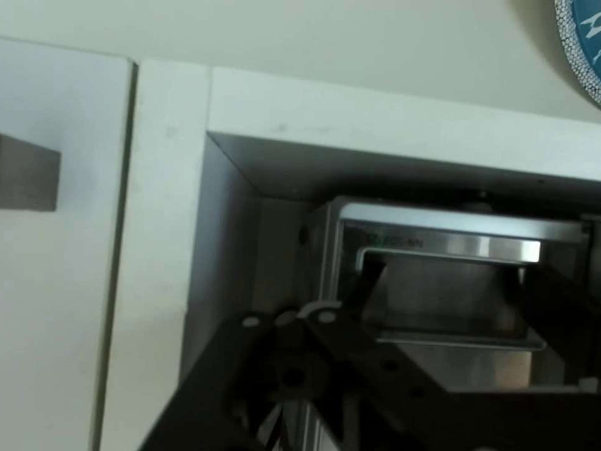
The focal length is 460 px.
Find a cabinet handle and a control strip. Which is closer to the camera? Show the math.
Cabinet handle: pixel (20, 169), depth ≈ 10.7 cm
Control strip: pixel (439, 240), depth ≈ 15.5 cm
Compare the depths: 10.7 < 15.5
Closer: cabinet handle
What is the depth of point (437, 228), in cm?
15.4
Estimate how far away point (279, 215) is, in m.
0.479
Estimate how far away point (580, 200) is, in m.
0.195
